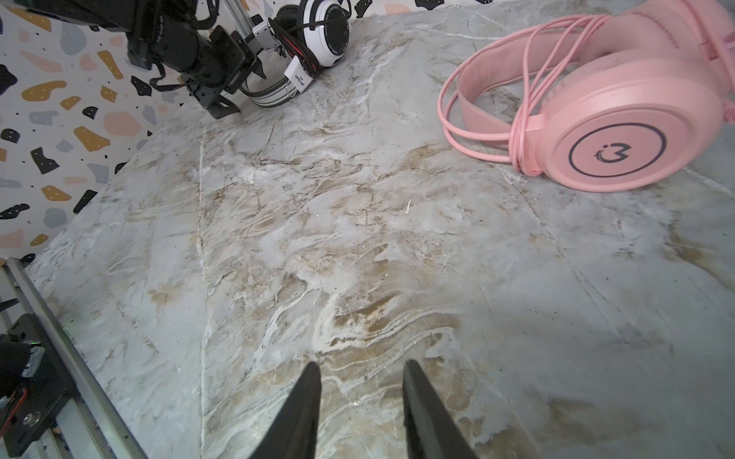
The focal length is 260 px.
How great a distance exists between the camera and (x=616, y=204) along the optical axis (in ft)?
0.725

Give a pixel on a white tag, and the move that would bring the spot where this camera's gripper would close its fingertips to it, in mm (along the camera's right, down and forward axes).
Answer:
(298, 79), offset (-111, -292, 357)

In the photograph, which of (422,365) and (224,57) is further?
(224,57)

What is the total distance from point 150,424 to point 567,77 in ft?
1.526

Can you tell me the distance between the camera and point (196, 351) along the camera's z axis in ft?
0.898

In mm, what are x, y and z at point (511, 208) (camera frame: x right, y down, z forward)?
(143, -17, 247)

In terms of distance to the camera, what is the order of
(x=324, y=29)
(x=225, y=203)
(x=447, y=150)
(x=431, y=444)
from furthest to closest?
(x=324, y=29) → (x=225, y=203) → (x=447, y=150) → (x=431, y=444)

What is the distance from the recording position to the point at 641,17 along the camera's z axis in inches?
7.55

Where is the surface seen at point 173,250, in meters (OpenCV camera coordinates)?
(-0.266, 0.031, 0.365)

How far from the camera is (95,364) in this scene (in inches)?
12.06

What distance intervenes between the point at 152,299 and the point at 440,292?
356mm

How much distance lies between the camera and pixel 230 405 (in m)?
0.236

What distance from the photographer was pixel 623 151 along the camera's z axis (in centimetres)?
18.7

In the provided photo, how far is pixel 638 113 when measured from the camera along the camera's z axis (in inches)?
6.51

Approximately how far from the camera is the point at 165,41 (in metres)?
0.318

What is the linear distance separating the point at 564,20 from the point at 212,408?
485 millimetres

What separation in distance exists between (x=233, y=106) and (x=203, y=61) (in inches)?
4.15

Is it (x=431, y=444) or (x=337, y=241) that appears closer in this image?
(x=431, y=444)
